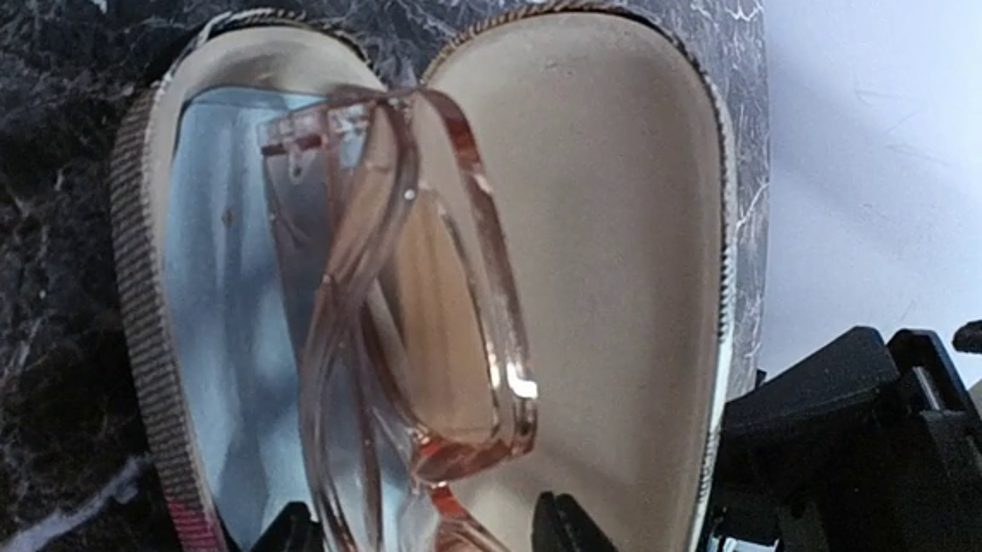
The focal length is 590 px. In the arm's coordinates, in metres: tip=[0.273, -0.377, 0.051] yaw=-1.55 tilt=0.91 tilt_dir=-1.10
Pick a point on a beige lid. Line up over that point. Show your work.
Beige lid: pixel (621, 227)
Going straight down, the gripper lands at: (297, 458)
Error right in the picture ≈ 0.024 m
Error up in the picture ≈ 0.051 m
Picture right, in the arm's axes = (cos(yaw), sin(yaw)) = (cos(-1.55), sin(-1.55)) = (0.021, -1.000)
Picture up, in the arm's axes = (-sin(yaw), cos(yaw)) = (1.000, 0.021)
Move = error right × picture right + error up × picture up = 0.024 × (0.021, -1.000) + 0.051 × (1.000, 0.021) = (0.052, -0.023) m
New position = tip + move = (0.273, -0.377) + (0.052, -0.023) = (0.325, -0.400) m
Distance to move = √(0.052² + (-0.023)²) = 0.057 m
Lined up already (within 0.02 m)? 0.057 ≥ 0.02, so no
